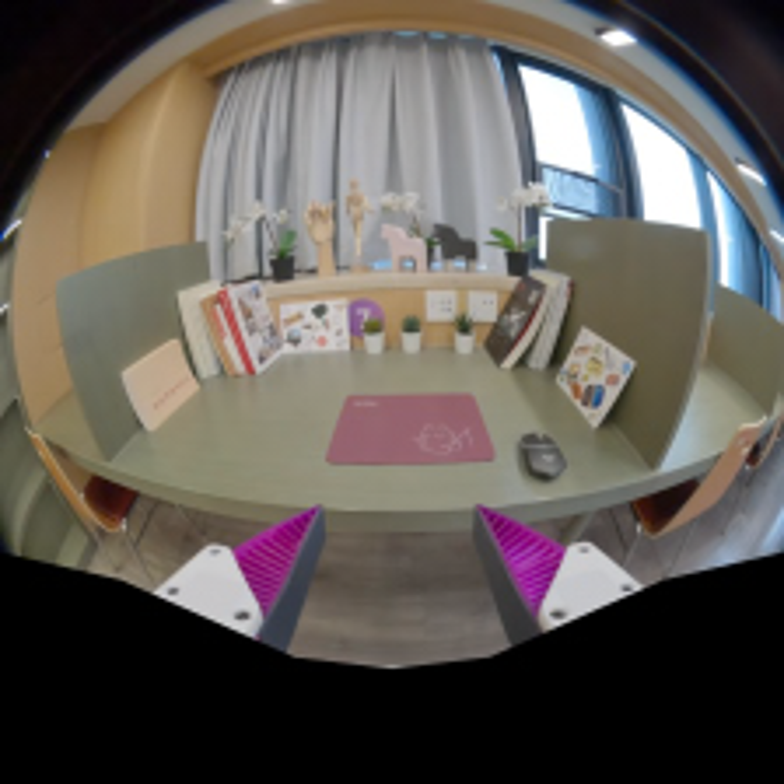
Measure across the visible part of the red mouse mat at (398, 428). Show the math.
True size ≈ 25.7 cm
Edges: (337, 428), (484, 428)
Size in pixels = 484 - 337 = 147 px
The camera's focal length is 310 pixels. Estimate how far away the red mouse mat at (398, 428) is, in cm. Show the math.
Depth = focal length × true size / size in pixels = 310 × 25.7 / 147 = 54.2 cm
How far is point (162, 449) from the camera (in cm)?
47.6
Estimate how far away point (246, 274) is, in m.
1.033
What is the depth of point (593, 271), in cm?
52.5
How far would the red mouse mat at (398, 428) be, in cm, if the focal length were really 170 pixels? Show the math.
Depth = focal length × true size / size in pixels = 170 × 25.7 / 147 = 29.7 cm
